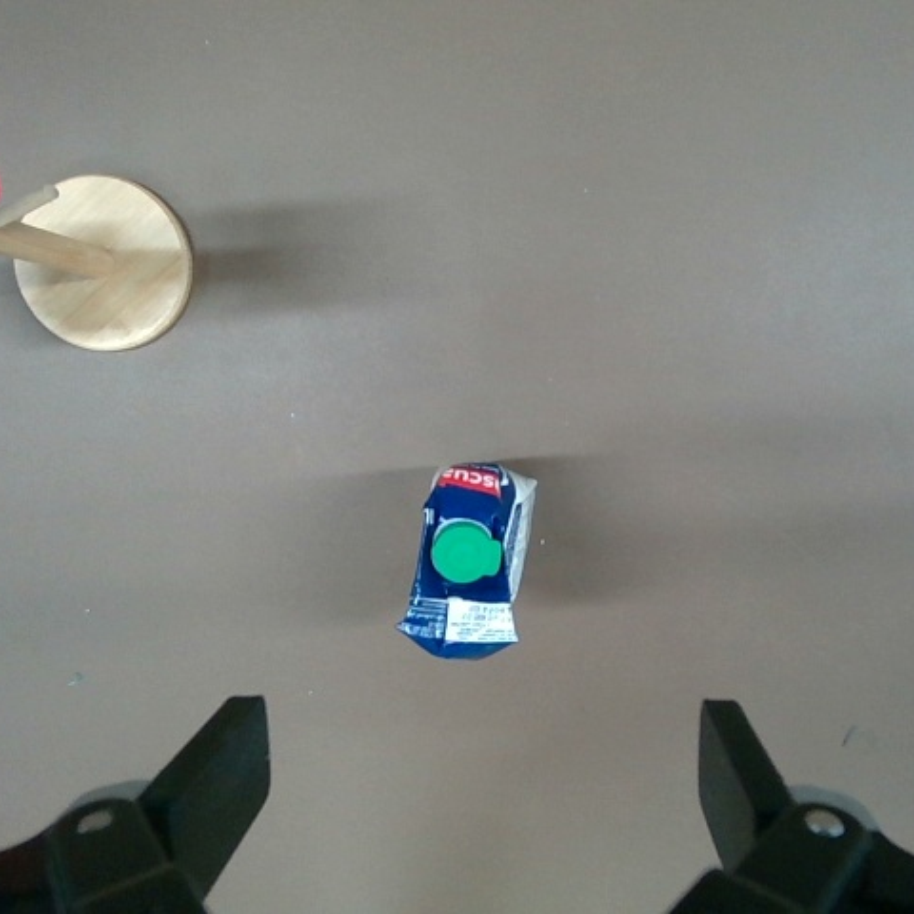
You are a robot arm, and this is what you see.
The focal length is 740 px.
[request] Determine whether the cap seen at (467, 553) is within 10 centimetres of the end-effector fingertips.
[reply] no
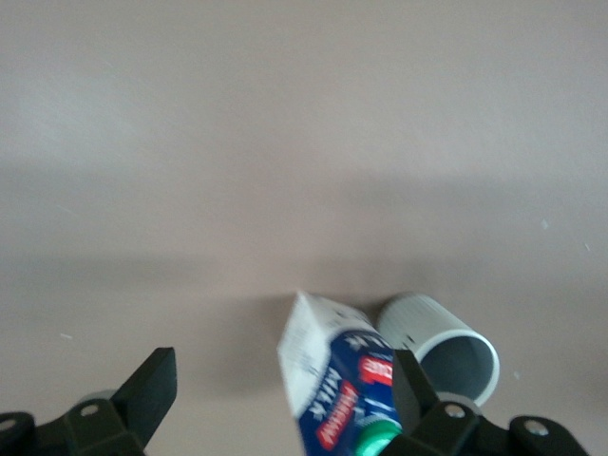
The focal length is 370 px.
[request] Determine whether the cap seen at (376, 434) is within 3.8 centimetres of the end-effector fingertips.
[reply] no
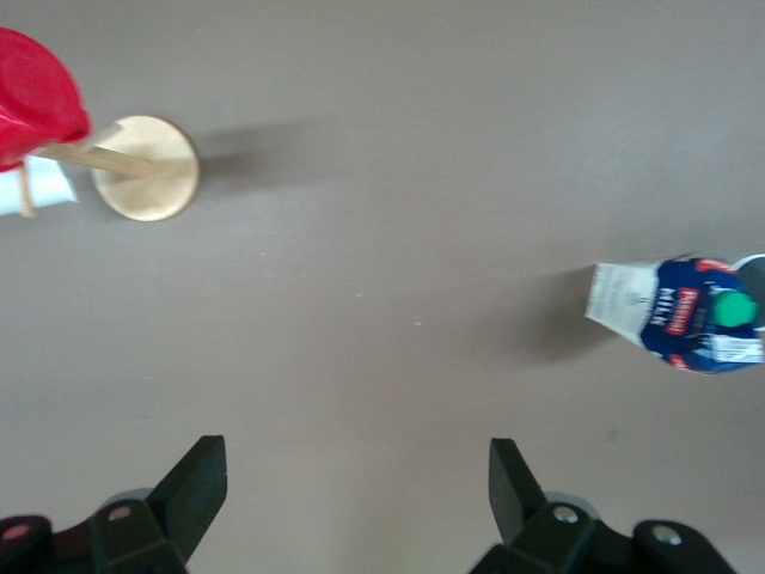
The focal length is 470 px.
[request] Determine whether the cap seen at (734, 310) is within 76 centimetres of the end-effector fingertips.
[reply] yes
